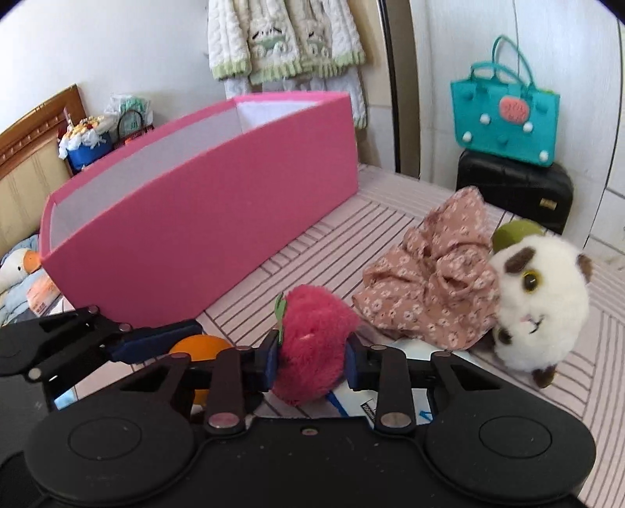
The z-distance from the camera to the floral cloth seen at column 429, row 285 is 16.2 cm.
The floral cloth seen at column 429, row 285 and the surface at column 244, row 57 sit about 92.2 cm from each other.
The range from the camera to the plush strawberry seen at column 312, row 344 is 12.1 cm.
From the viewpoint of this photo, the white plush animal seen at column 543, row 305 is 10.4 cm away.
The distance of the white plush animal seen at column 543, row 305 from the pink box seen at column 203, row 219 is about 20.5 cm.
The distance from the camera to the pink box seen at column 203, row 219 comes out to 18.6 cm.
